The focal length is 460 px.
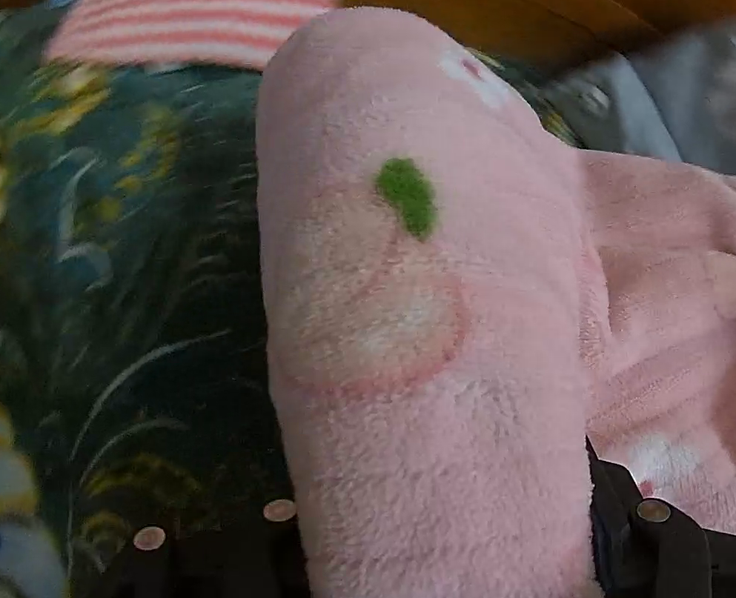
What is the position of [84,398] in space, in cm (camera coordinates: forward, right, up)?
(18.0, -13.7, -4.6)

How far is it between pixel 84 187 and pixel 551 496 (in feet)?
0.851

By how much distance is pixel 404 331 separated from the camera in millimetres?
76

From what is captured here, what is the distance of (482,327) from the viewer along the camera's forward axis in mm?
77

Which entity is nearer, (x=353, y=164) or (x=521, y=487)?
(x=521, y=487)

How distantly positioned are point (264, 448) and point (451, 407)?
151mm

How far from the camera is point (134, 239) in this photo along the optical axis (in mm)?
217

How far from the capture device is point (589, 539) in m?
0.068

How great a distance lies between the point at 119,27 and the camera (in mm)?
245

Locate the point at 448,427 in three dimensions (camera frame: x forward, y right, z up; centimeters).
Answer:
(6.9, 1.2, -2.1)

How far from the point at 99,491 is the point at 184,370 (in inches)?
2.92

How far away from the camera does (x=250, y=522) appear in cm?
8.1

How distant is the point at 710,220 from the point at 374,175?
0.166 meters

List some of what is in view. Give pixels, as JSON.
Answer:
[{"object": "floral bed", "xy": [46, 264]}]

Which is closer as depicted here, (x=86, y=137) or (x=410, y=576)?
(x=410, y=576)

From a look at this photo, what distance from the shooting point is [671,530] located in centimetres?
6.0

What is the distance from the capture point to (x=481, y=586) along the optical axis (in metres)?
0.059

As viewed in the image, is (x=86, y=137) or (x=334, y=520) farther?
(x=86, y=137)
